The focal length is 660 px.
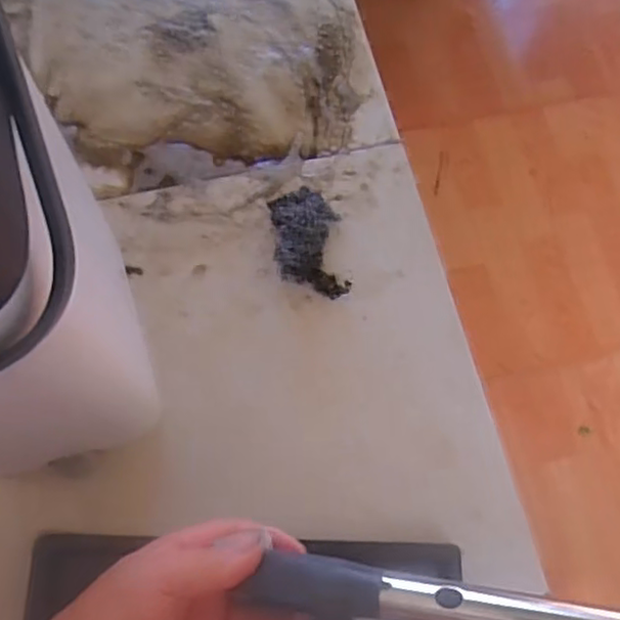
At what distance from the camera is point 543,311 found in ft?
4.453

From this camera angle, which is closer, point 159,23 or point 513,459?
point 159,23

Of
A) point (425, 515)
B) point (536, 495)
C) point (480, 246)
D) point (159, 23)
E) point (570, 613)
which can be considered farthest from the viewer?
point (480, 246)

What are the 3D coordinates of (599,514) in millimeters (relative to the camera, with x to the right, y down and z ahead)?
(533, 376, 1220)

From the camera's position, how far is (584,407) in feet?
4.248

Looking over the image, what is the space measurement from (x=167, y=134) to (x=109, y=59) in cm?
11.0

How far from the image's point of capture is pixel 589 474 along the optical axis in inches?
48.96

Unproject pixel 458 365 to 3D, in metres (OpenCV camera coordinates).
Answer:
(0.129, 0.048, 0.574)

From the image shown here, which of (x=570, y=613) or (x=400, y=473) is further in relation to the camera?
(x=400, y=473)

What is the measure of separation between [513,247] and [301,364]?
3.067 feet

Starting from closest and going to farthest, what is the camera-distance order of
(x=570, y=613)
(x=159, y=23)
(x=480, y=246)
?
(x=570, y=613), (x=159, y=23), (x=480, y=246)

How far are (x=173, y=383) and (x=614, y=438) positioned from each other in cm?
100.5

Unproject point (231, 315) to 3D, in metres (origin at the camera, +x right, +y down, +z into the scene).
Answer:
(-0.070, 0.005, 0.596)

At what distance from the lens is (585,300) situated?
137.9 centimetres

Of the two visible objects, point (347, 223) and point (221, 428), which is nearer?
point (221, 428)

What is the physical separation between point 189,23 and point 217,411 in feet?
1.349

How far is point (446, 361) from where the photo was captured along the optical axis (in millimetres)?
574

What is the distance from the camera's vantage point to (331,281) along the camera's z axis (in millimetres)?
590

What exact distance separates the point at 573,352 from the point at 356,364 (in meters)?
0.892

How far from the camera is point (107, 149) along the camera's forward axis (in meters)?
0.638

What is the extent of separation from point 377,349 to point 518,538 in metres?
0.190

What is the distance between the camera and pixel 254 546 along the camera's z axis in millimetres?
326

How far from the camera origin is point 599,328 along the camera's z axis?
135.1 centimetres
